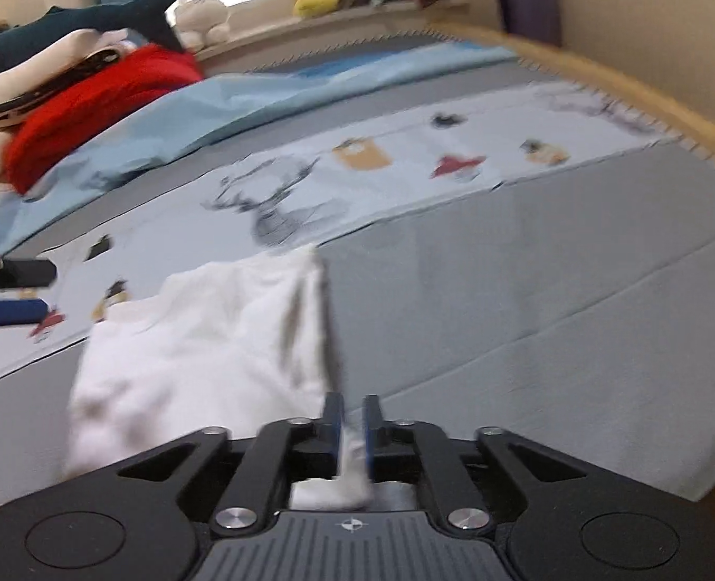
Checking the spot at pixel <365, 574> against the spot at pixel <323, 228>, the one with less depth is the spot at pixel <365, 574>.
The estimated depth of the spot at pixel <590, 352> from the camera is 10in.
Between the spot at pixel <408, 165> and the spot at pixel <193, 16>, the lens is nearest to the spot at pixel <408, 165>.
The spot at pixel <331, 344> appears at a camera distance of 13in.
